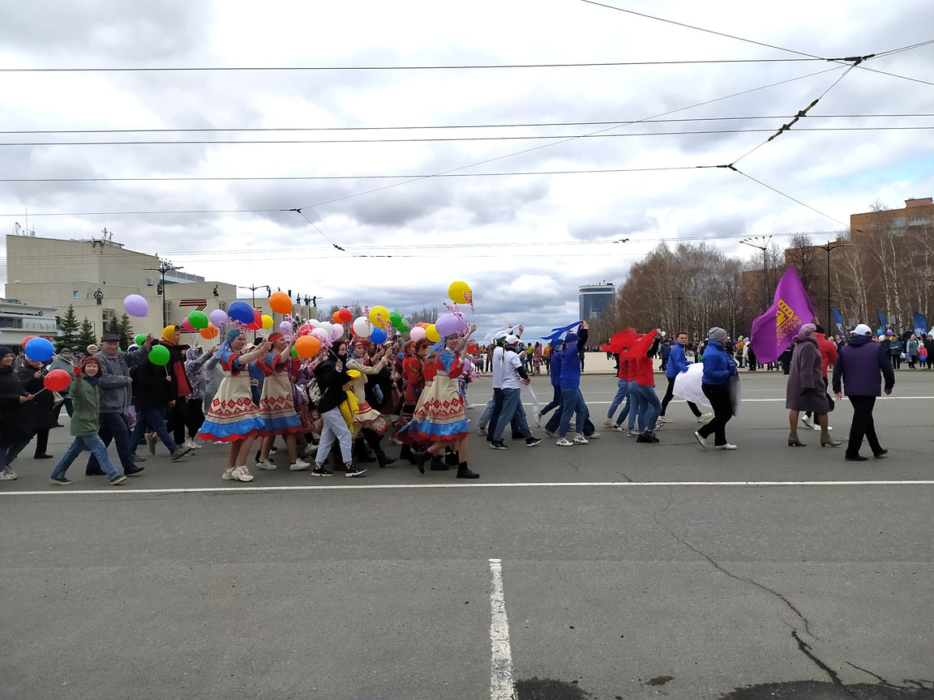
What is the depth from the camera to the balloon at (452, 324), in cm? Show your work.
Opposite edges: (435, 324), (466, 325)
Physical span parallel to the image plane ≈ 36.8 cm
Span in pixels = √((466 - 435)² + (325 - 324)²) = 31 px
Focal length ≈ 660 px
Depth = focal length × physical span / span in pixels = 660 × 36.8 / 31 = 783.5 cm
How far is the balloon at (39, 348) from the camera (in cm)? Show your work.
Opposite edges: (23, 349), (55, 349)
Physical span parallel to the image plane ≈ 38.2 cm
Span in pixels = 55 - 23 = 32 px
Depth = focal length × physical span / span in pixels = 660 × 38.2 / 32 = 787.9 cm
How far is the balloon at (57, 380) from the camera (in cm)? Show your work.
Opposite edges: (43, 380), (71, 380)
Physical span parallel to the image plane ≈ 31.5 cm
Span in pixels = 71 - 43 = 28 px
Depth = focal length × physical span / span in pixels = 660 × 31.5 / 28 = 742.5 cm
